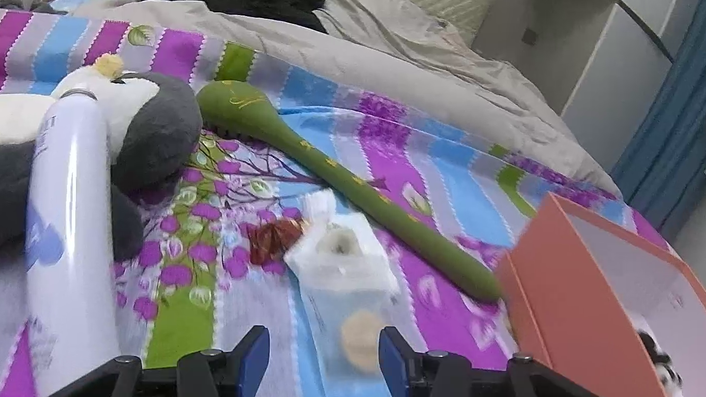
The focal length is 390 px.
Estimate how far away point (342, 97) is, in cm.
55.3
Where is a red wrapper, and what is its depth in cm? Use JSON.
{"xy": [274, 239], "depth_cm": 32.1}
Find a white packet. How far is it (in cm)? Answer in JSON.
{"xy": [342, 252], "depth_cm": 32.5}
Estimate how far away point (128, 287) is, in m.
0.266
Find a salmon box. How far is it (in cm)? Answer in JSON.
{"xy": [611, 304], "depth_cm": 23.7}
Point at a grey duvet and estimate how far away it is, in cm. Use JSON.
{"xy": [378, 71], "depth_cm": 58.6}
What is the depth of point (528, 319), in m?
0.336
